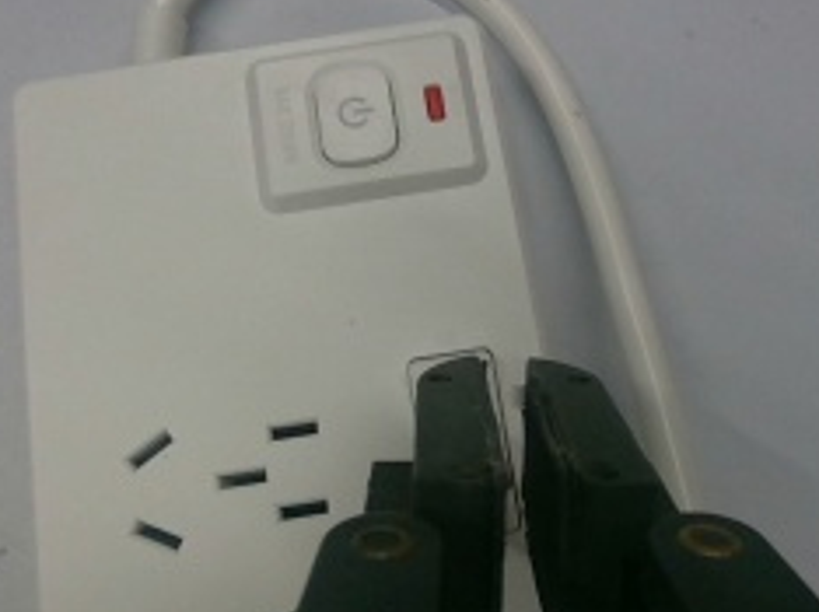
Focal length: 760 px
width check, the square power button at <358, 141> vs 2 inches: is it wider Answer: No
